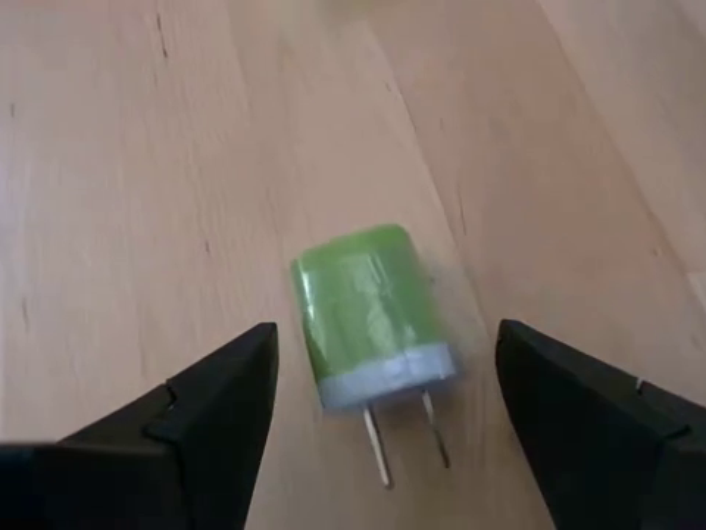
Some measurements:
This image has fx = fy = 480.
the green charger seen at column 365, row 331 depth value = 9 cm
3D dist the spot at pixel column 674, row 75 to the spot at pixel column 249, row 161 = 12 cm
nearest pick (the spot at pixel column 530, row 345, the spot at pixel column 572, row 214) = the spot at pixel column 530, row 345
